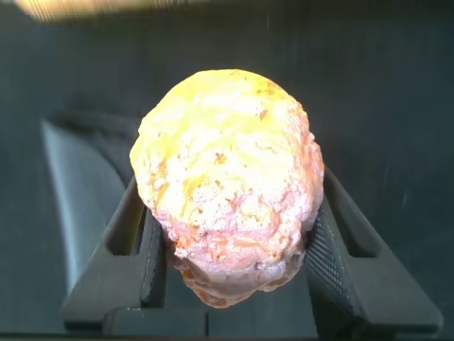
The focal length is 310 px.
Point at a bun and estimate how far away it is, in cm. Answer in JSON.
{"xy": [227, 180], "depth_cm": 7.3}
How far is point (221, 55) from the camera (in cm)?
21.5
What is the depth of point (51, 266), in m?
0.295
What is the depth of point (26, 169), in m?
0.269
